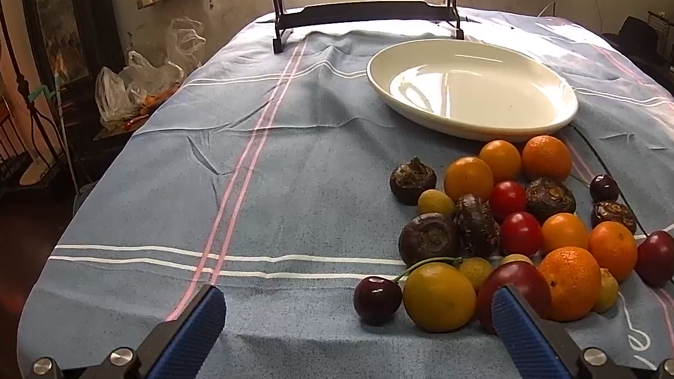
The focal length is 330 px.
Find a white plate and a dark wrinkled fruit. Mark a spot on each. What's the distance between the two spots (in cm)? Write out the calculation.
White plate: at (469, 89), depth ~ 37.6 cm
Dark wrinkled fruit: at (410, 178), depth ~ 23.9 cm
Difference across the image ~ 15.7 cm
Depth difference = 37.6 - 23.9 = 13.7 cm
Straight-line distance = sqrt(difference across the image**2 + depth difference**2) = sqrt(15.7**2 + 13.7**2) = 20.8 cm
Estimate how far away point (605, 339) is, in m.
0.13
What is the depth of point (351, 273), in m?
0.20
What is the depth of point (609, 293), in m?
0.15
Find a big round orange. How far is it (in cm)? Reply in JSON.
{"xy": [569, 269], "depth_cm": 15.1}
